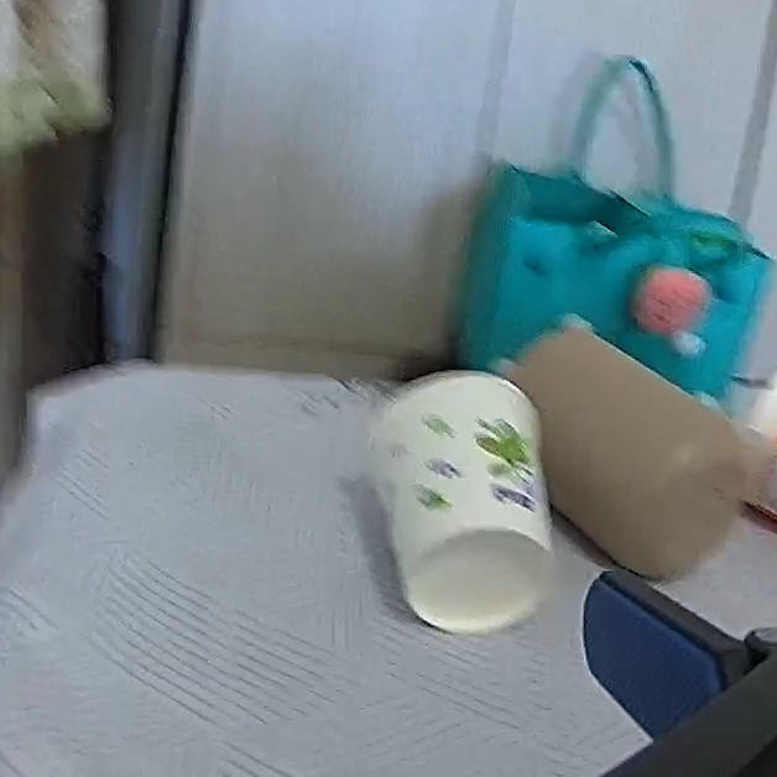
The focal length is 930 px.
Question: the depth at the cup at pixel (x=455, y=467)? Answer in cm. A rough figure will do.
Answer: 32 centimetres

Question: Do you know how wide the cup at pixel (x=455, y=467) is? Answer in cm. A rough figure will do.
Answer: 6 centimetres

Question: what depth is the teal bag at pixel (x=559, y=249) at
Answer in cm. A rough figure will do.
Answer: 82 centimetres

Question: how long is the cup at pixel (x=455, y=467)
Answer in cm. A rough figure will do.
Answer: 10 centimetres

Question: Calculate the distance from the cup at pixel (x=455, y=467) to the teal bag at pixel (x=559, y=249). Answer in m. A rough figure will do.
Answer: 0.55 metres

